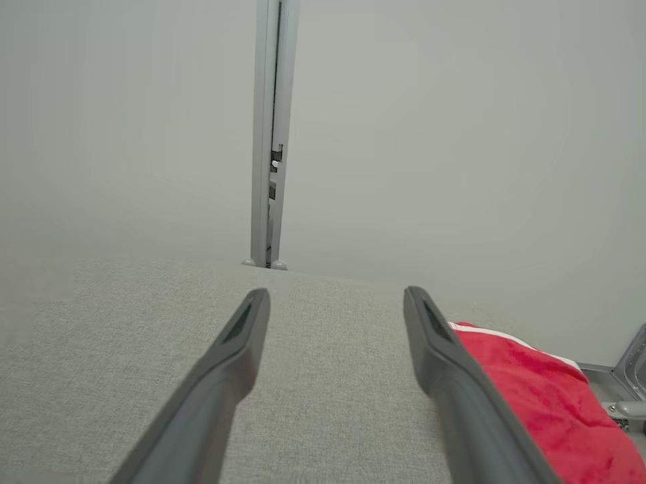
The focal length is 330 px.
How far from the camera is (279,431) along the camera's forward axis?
22.9 centimetres

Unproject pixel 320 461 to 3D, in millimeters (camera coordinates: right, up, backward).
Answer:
(-2, -149, -212)

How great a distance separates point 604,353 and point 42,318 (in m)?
1.186

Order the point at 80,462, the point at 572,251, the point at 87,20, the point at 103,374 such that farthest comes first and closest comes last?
the point at 572,251 → the point at 87,20 → the point at 103,374 → the point at 80,462

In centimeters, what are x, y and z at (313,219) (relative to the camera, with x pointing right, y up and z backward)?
(-2.0, 5.0, -76.8)

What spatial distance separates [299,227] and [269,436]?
1.903 ft

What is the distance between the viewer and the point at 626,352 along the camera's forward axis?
83.2 cm

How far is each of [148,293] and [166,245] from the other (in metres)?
0.463

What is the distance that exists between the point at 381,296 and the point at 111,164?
25.53 inches

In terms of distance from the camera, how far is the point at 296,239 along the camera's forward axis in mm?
790

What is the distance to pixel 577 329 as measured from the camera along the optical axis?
32.34 inches

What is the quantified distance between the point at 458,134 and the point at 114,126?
2.303 feet

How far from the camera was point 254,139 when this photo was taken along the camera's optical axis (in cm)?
69.6

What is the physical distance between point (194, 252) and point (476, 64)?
0.707 m

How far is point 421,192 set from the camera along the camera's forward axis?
727 mm

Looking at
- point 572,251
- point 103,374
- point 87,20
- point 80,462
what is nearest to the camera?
point 80,462

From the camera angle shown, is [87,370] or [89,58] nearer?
[87,370]

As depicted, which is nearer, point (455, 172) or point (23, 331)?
point (23, 331)

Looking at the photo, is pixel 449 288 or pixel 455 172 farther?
pixel 449 288

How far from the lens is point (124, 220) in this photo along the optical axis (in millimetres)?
779

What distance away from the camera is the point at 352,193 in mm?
740

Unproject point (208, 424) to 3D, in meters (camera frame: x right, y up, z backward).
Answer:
(-0.024, -0.038, -0.066)

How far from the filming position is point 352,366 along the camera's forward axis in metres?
0.302
